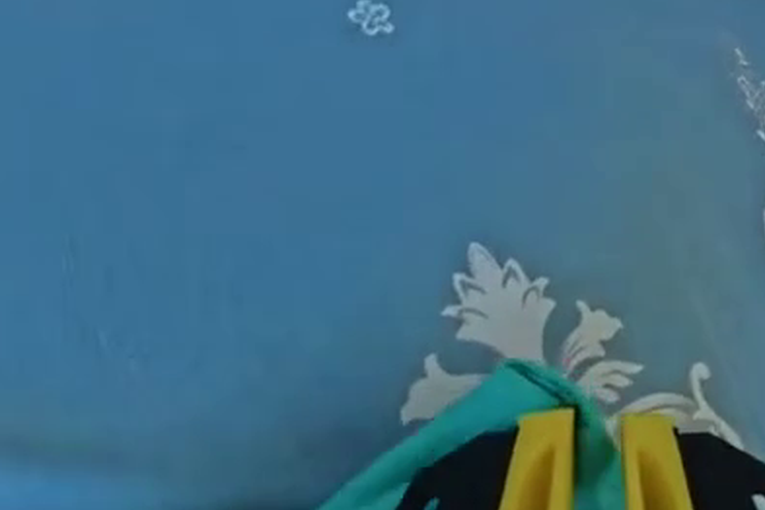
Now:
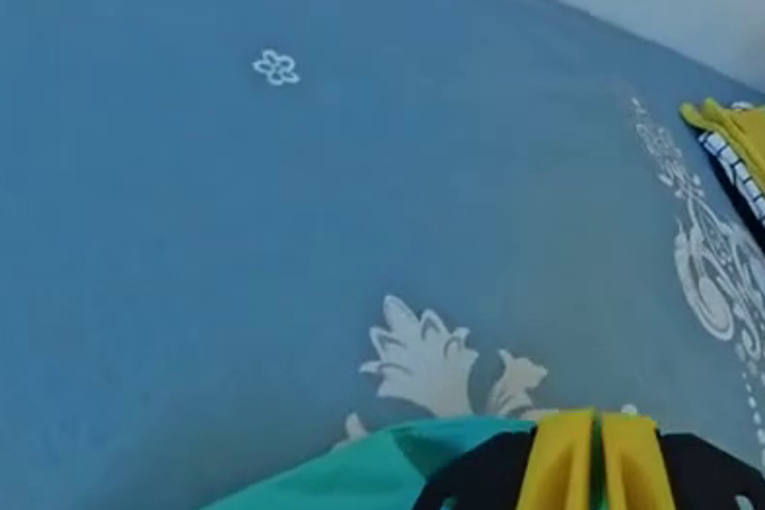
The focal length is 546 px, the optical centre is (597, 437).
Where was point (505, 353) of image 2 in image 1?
[582, 304]
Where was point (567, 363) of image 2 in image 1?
[643, 317]
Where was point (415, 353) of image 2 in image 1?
[495, 300]
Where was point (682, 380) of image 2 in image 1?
[757, 343]
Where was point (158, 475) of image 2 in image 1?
[248, 405]
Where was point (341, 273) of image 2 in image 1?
[429, 221]
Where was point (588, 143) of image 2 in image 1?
[686, 95]
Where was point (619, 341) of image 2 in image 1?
[698, 299]
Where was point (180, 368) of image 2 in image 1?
[272, 308]
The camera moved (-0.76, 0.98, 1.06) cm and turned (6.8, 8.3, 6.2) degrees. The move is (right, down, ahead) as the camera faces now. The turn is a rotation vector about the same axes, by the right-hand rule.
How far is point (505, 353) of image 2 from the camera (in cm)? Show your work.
Same point in image 1: (582, 304)
Lens distortion: small
With the camera's turn undone = (582, 304) rotated by (-6.8, -8.3, -6.2) degrees = (492, 376)
Shift in y = 376 − 353 = 23 px
Pixels from centre = 376 − 437 = -61 px
Depth = (focal length × move down − pixels from centre × move ahead) ÷ shift = (546 × 0.98 − (-61) × 1.06) ÷ 23 = (535.08 − (-64.66)) ÷ 23 = 599.74 ÷ 23 = 26.1 cm
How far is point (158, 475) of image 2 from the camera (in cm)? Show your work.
Same point in image 1: (248, 405)
Lens distortion: too large to triangulate
Depth by eye ≈ 13.4 cm
